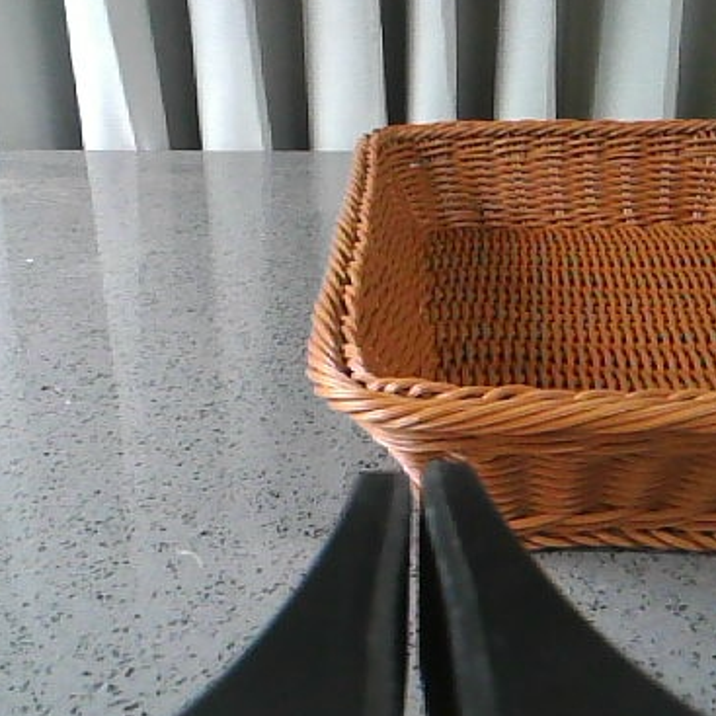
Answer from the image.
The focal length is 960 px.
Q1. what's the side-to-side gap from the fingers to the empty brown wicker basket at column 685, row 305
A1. About 126 mm to the right.

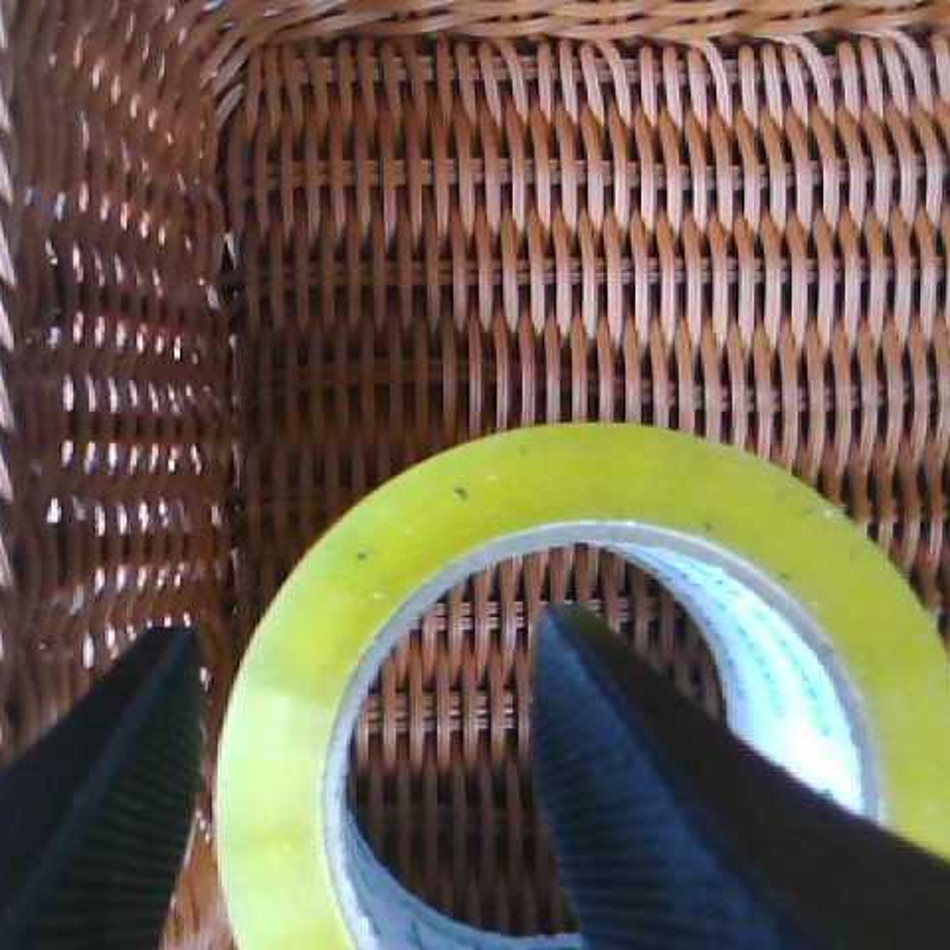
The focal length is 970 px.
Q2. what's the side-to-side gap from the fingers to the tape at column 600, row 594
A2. About 44 mm to the right.

